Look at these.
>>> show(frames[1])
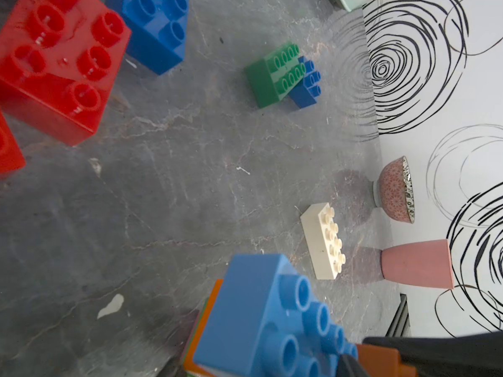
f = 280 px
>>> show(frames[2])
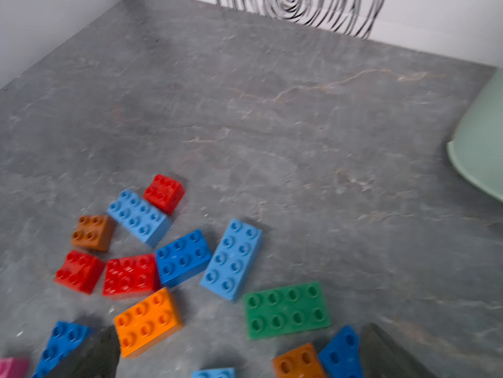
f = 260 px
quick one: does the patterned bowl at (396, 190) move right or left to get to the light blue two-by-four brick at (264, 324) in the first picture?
left

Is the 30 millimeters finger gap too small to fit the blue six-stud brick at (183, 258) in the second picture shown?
Yes.

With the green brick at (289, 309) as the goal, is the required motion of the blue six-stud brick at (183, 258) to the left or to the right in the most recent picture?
right

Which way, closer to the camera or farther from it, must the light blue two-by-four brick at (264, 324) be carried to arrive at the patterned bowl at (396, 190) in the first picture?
farther

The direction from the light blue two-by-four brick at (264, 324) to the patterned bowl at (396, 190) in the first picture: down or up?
up

